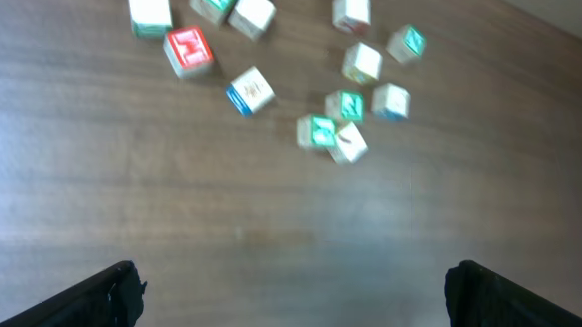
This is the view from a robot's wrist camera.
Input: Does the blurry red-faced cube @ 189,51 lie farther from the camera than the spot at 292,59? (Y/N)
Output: N
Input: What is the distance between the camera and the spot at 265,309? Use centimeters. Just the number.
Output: 33.0
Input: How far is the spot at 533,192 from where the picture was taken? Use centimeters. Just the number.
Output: 52.3
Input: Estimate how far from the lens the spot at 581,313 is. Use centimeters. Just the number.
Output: 56.9
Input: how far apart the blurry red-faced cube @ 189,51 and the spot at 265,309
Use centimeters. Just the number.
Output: 25.7
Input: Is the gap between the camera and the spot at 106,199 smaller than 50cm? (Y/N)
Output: Y
